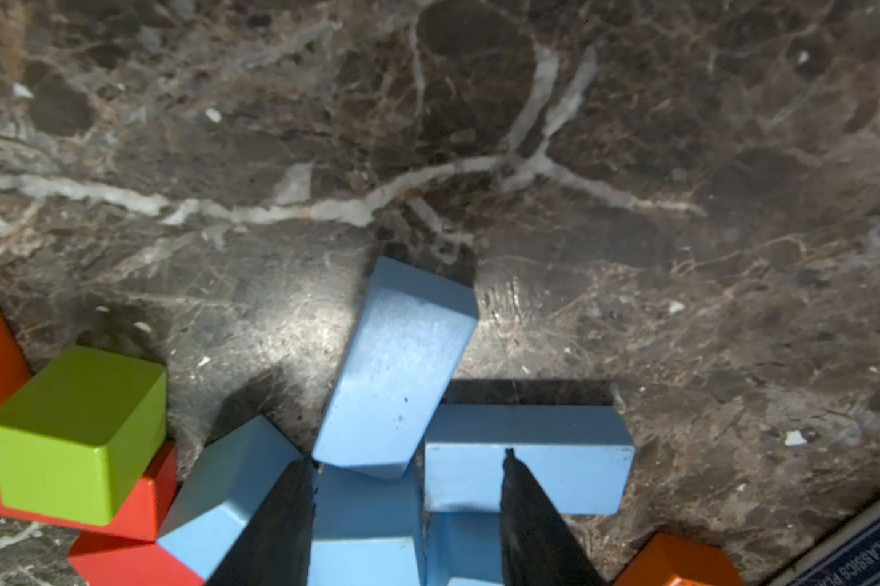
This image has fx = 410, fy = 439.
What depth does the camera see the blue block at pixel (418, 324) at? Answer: approximately 10.5 centimeters
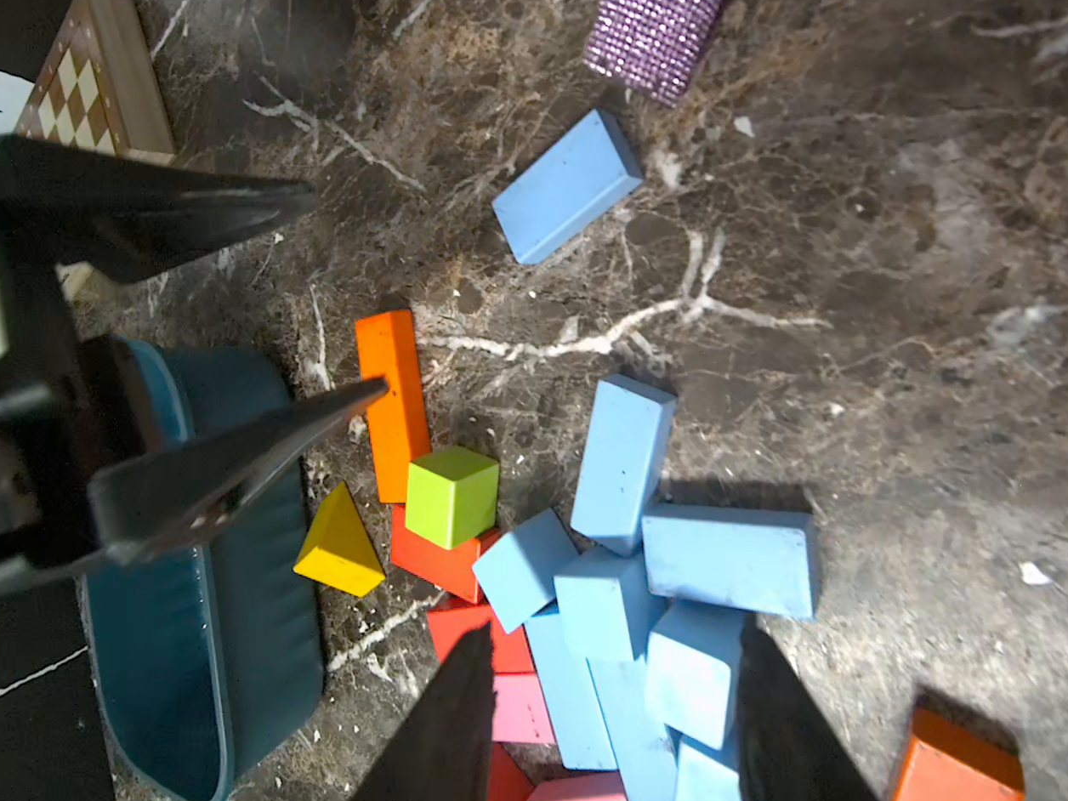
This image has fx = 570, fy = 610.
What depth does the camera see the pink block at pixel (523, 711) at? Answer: approximately 25.5 centimeters
